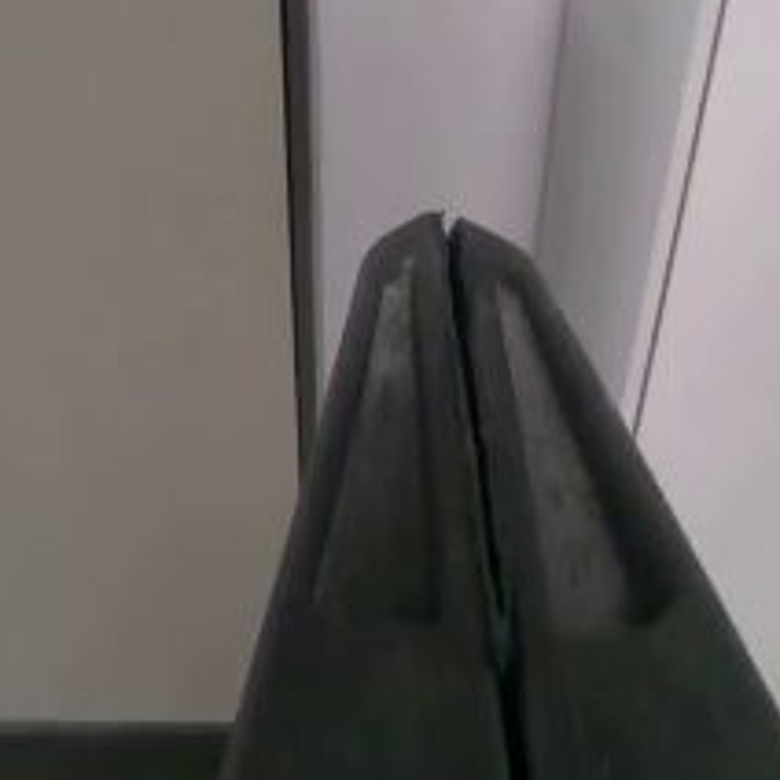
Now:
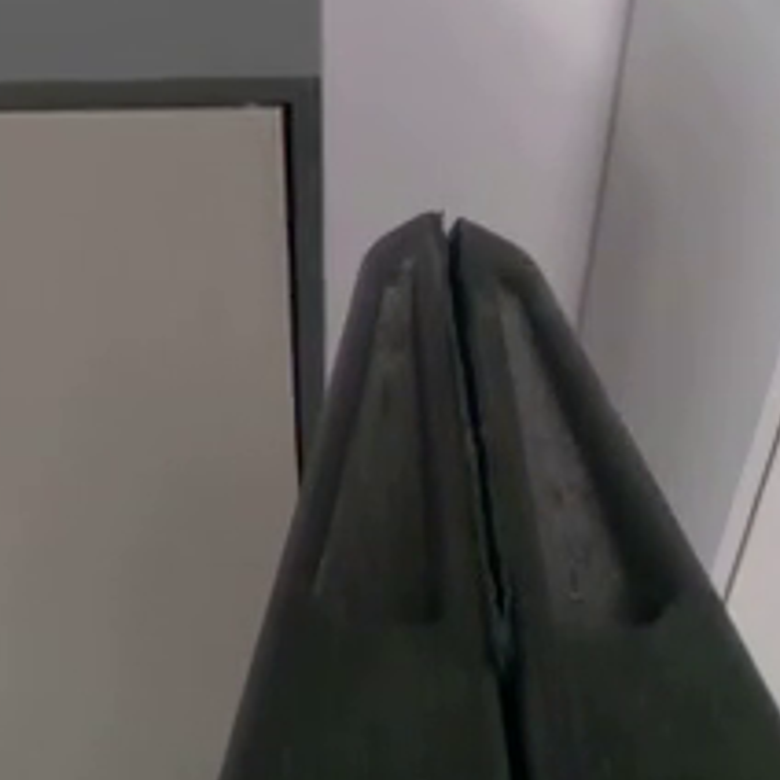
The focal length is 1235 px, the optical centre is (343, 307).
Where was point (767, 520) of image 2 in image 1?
[675, 305]
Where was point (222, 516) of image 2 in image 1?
[230, 296]
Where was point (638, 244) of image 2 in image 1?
[583, 108]
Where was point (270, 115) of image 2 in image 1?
out of view
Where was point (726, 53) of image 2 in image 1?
out of view
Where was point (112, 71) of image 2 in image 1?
out of view
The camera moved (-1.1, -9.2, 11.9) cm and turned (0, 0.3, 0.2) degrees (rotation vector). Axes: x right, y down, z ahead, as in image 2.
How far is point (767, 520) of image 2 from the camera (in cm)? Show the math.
Same point in image 1: (675, 305)
Lens distortion: small
Corrected for the turn = (675, 305) rotated by (0, -0.3, -0.2) degrees = (668, 304)
Shift in y = 304 - 520 = -216 px
Pixels from centre = 304 - 307 = -3 px
Depth = (focal length * move down - pixels from centre * move ahead) / shift = (1235 * (-9.2) - (-3) * 11.9) / (-216) = (-11362 - (-35.7)) / (-216) = -11326.3 / (-216) = 52.4 cm
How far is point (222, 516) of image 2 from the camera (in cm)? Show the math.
Same point in image 1: (230, 296)
Lens distortion: small
Corrected for the turn = (230, 296) rotated by (0, -0.3, -0.2) degrees = (223, 296)
Shift in y = 296 - 516 = -220 px
Pixels from centre = 296 - 307 = -11 px
Depth = (focal length * move down - pixels from centre * move ahead) / shift = (1235 * (-9.2) - (-11) * 11.9) / (-220) = (-11362 - (-130.9)) / (-220) = -11231.1 / (-220) = 51.1 cm
